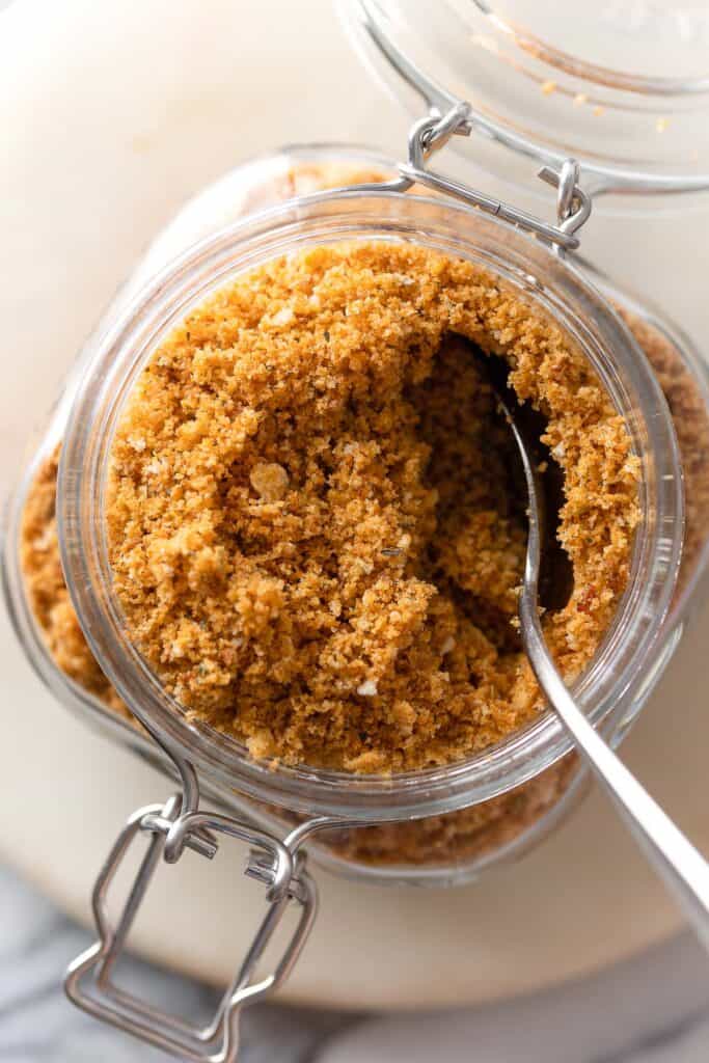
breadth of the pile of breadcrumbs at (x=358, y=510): 8.3 cm
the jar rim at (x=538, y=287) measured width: 10.0 cm
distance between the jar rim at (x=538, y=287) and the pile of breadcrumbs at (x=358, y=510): 4.6 cm
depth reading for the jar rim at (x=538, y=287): 24.6 cm
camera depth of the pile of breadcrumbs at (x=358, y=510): 23.9 cm
